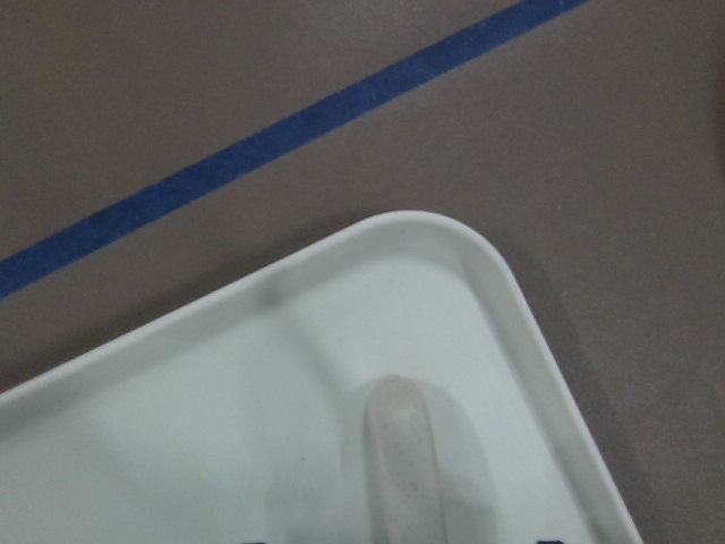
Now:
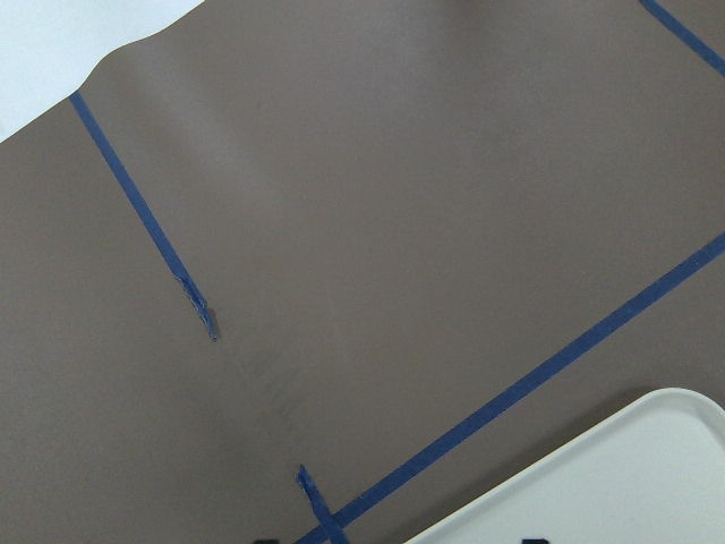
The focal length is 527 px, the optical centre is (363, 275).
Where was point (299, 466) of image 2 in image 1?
out of view
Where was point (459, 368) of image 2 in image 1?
[50, 138]
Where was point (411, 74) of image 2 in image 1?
out of view
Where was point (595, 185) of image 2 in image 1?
out of view
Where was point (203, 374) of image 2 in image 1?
out of view
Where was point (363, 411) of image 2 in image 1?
out of view
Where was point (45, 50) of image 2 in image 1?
out of view
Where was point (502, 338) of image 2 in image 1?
[156, 88]
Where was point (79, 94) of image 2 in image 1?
out of view
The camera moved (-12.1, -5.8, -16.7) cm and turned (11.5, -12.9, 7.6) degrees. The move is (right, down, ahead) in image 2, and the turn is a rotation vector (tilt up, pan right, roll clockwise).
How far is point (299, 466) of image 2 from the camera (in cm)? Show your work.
Match in image 1: out of view, so can't triangulate
Estimated depth: about 34.5 cm
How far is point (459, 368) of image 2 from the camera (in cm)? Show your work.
Match in image 1: (50, 138)
Lens distortion: small
Corrected for the turn = (50, 138) rotated by (-11.5, 12.9, -7.6) degrees = (192, 285)
Parallax in x = 192 - 459 = -267 px
Pixels from centre = 192 - 363 = -171 px
Depth = (focal length * move right - pixels from centre * move ahead) / parallax = (527 * (-12.1) - (-171) * (-16.7)) / (-267) = (-6376.7 - 2855.7) / (-267) = -9232.4 / (-267) = 34.6 cm
